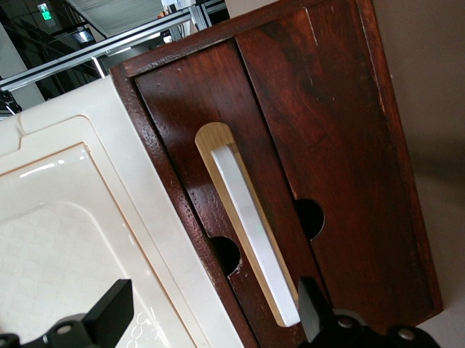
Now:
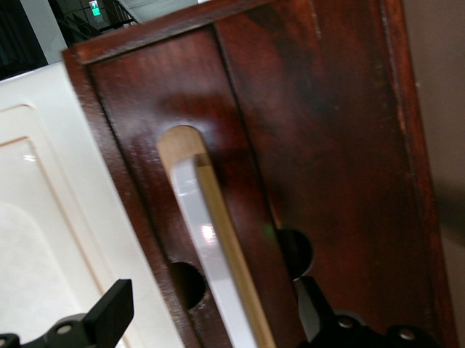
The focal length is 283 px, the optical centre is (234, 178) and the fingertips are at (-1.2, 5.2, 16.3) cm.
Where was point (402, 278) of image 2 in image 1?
[392, 229]
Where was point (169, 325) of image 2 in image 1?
[212, 291]
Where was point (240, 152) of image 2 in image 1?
[261, 140]
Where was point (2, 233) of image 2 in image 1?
[62, 228]
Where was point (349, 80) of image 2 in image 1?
[342, 76]
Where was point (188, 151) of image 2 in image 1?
[220, 143]
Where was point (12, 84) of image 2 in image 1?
[68, 98]
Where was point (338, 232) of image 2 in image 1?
[342, 197]
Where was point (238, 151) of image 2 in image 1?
[260, 139]
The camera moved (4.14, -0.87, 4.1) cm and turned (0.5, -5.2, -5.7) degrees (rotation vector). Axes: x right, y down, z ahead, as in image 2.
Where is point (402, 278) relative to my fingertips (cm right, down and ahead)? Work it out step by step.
Match in image 1: (392, 229)
Lens distortion: small
With the camera's turn undone = (392, 229) rotated by (-0.5, 5.2, 5.7) degrees = (421, 252)
Parallax in y = 252 - 278 = -26 px
Pixels from centre = 252 - 178 = 74 px
Depth = (focal length × move down - pixels from centre × move ahead) / parallax = (283 × (-0.87) - 74 × 4.1) / (-26) = (-246.21 - 303.4) / (-26) = -549.61 / (-26) = 21.1 cm
Right of the camera ≈ 12.6 cm
Down from the camera ≈ 7.6 cm
Offset = (right, down, depth) - fingertips = (12.6, 7.6, 21.1) - (-1.2, 5.2, 16.3) = (13.8, 2.4, 4.8) cm
If I closed now, would that point be between the fingertips? no
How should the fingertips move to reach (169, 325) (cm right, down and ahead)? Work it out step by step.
Match in image 1: (212, 291)
Lens distortion: small
With the camera's turn undone = (212, 291) rotated by (-0.5, 5.2, 5.7) degrees = (226, 292)
Parallax in x = 226 - 169 = 57 px
Pixels from centre = 226 - 234 = -8 px
Depth = (focal length × move right - pixels from centre × move ahead) / parallax = (283 × 4.14 - (-8) × 4.1) / 57 = (1171.62 - (-32.8)) / 57 = 1204.42 / 57 = 21.1 cm
Right of the camera ≈ -4.9 cm
Down from the camera ≈ 11.2 cm
Offset = (right, down, depth) - fingertips = (-4.9, 11.2, 21.1) - (-1.2, 5.2, 16.3) = (-3.7, 6.0, 4.8) cm
If I closed now, would that point be between the fingertips? no
